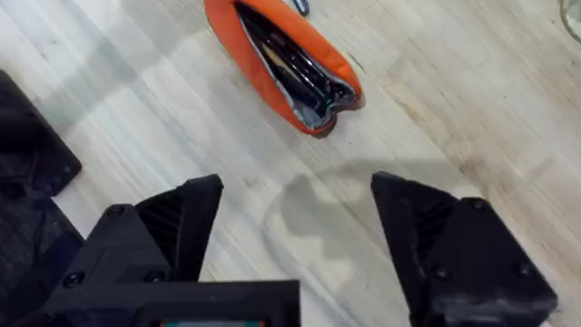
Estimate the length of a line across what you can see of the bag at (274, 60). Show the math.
Real span ~ 9.4 cm
Opposite edges: (251, 84), (310, 25)
Apparent span = sqrt((310 - 251)**2 + (84 - 25)**2) = 83 px
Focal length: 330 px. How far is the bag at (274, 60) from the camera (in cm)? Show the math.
Depth = focal length * real span / apparent span = 330 * 9.4 / 83 = 37.4 cm
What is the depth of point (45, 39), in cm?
48.4
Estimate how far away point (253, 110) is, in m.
0.44
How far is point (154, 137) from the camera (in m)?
0.46
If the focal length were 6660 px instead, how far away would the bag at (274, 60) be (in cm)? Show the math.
Depth = focal length * real span / apparent span = 6660 * 9.4 / 83 = 754.3 cm
